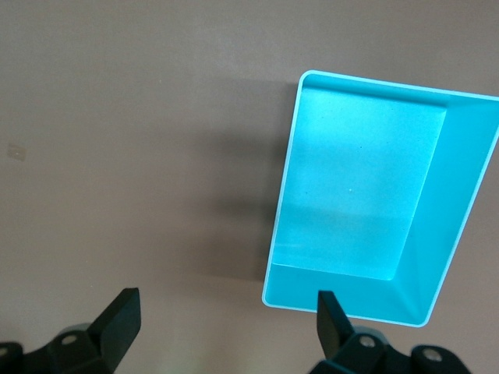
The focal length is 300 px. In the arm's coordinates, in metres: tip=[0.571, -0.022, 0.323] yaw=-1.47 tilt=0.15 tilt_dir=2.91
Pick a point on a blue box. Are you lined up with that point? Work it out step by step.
Blue box: pixel (387, 159)
Going straight down, the gripper lands at: (252, 173)
Offset right in the picture: about 0.205 m
Offset up in the picture: about 0.021 m
Picture right, in the arm's axes = (cos(yaw), sin(yaw)) = (cos(-1.47), sin(-1.47)) = (0.101, -0.995)
Picture up, in the arm's axes = (-sin(yaw), cos(yaw)) = (0.995, 0.101)
Move = offset right * picture right + offset up * picture up = 0.205 * (0.101, -0.995) + 0.021 * (0.995, 0.101) = (0.042, -0.202) m
Goal = tip + move = (0.571, -0.022) + (0.042, -0.202) = (0.613, -0.224) m
Distance to move = sqrt(0.042^2 + (-0.202)^2) = 0.206 m
Lined up (within 0.02 m)? 0.206 >= 0.02, so no
